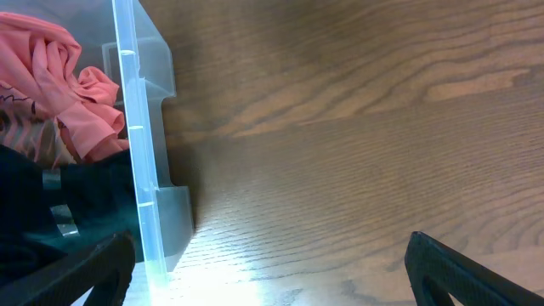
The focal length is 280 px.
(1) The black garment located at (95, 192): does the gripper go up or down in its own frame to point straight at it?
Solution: Down
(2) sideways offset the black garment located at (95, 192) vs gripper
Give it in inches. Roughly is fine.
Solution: Left by 6 inches
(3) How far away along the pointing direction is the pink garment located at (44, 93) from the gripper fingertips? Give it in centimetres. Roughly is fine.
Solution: Approximately 17 centimetres
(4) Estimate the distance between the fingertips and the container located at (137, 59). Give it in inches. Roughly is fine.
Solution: Approximately 7 inches
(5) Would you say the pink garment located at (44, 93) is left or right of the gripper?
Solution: Left
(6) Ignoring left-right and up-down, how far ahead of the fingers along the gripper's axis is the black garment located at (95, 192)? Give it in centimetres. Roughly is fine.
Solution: Approximately 13 centimetres
